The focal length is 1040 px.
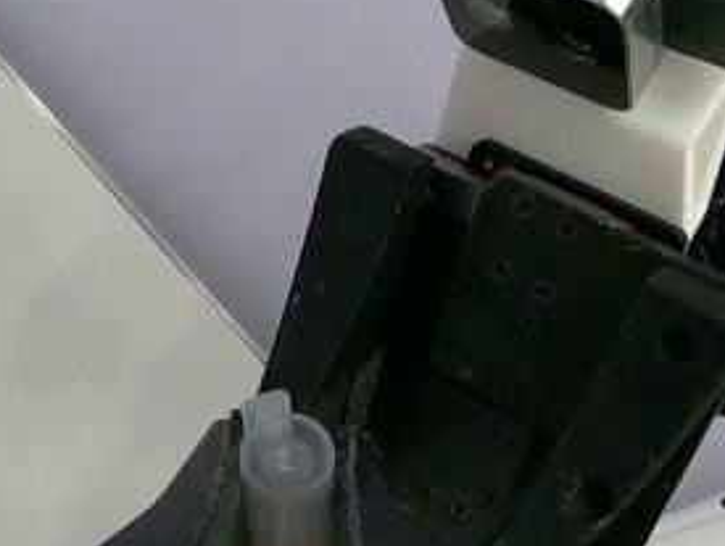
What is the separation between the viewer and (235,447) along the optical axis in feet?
0.427

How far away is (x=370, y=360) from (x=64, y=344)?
459 mm

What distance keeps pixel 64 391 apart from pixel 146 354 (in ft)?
0.301

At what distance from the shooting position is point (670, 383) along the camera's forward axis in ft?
0.629

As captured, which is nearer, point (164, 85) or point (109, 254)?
point (109, 254)

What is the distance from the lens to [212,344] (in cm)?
78.2

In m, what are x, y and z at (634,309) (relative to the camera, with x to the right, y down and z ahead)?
(0.051, 0.007, 0.195)

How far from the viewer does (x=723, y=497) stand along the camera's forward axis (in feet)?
1.843

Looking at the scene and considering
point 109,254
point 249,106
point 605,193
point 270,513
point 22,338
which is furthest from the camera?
point 249,106

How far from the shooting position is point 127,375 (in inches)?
26.91

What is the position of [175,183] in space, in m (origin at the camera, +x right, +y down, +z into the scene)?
(-0.151, -0.071, 0.832)

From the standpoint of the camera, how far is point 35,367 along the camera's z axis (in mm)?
617

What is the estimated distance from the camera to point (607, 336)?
205 millimetres

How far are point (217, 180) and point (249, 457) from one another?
0.714m

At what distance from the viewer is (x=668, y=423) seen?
7.56 inches

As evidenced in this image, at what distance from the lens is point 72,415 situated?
2.043 ft

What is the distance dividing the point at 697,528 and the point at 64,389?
37.8 centimetres

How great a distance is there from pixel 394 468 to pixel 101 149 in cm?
63.9

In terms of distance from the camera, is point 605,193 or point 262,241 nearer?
point 605,193

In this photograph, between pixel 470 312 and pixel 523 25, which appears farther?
pixel 470 312

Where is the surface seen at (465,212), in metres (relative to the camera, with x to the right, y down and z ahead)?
(0.022, -0.013, 0.223)

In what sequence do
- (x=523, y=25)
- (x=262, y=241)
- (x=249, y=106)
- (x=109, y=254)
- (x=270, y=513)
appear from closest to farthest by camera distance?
(x=270, y=513)
(x=523, y=25)
(x=109, y=254)
(x=249, y=106)
(x=262, y=241)

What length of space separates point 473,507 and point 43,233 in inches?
20.45
